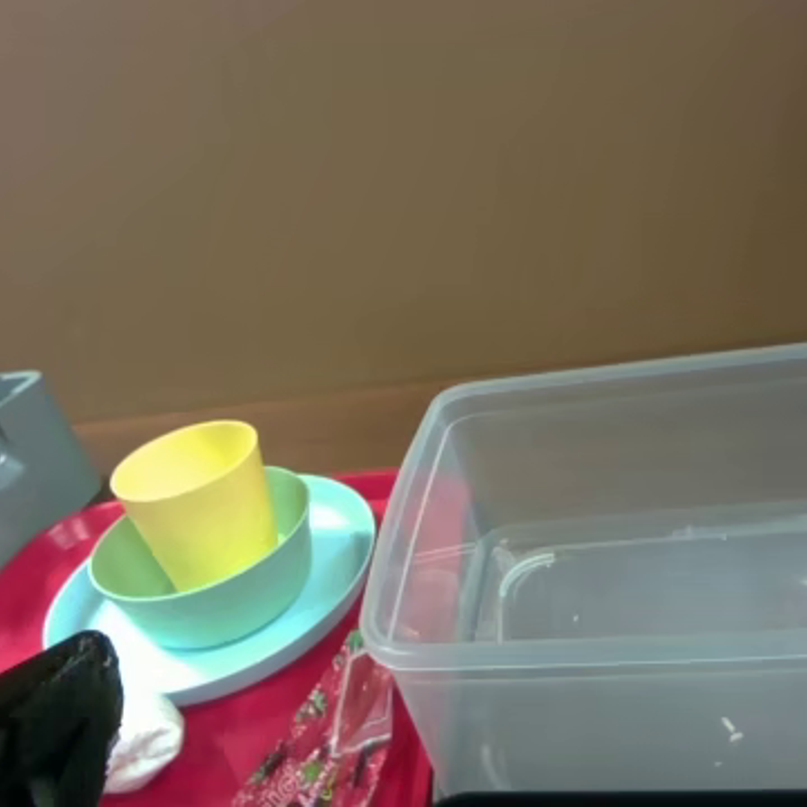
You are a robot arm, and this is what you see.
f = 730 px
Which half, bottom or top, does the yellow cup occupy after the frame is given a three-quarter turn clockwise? bottom
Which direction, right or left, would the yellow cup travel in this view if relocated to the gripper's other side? right
